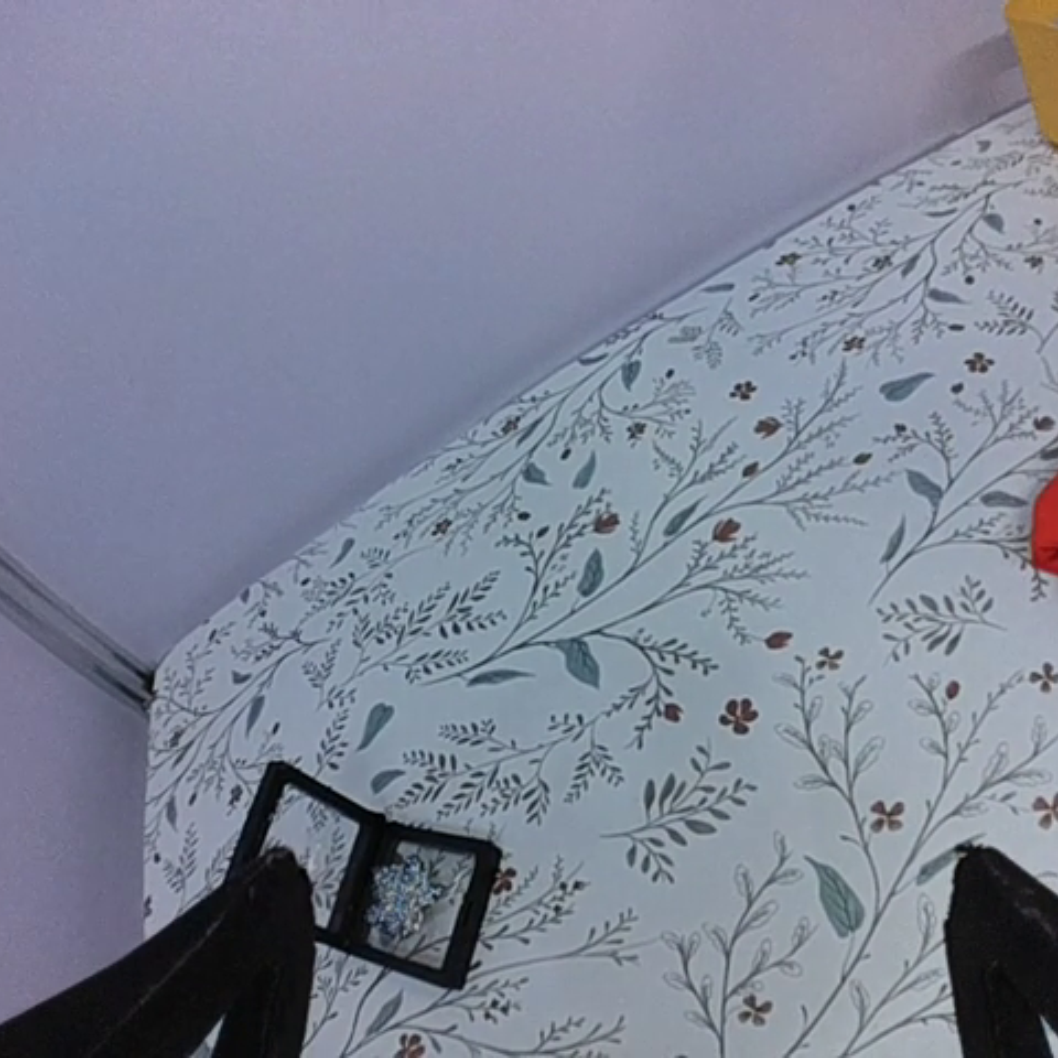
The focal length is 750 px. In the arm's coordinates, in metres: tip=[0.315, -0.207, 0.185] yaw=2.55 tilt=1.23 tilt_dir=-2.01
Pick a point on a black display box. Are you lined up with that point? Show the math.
Black display box: at (441, 957)
Spot straight below the gripper: (835, 1002)
Gap right in the picture ≈ -0.165 m
Gap up in the picture ≈ 0.027 m
Picture right, in the arm's axes = (cos(yaw), sin(yaw)) = (cos(2.55), sin(2.55)) = (-0.830, 0.558)
Picture up, in the arm's axes = (-sin(yaw), cos(yaw)) = (-0.558, -0.830)
Move = gap right × picture right + gap up × picture up = -0.165 × (-0.830, 0.558) + 0.027 × (-0.558, -0.830) = (0.122, -0.114) m
Target = tip + move = (0.315, -0.207) + (0.122, -0.114) = (0.437, -0.321) m
Length of the move = √(0.122² + (-0.114)²) = 0.167 m
Lined up (within 0.02 m)? 0.167 ≥ 0.02, so no
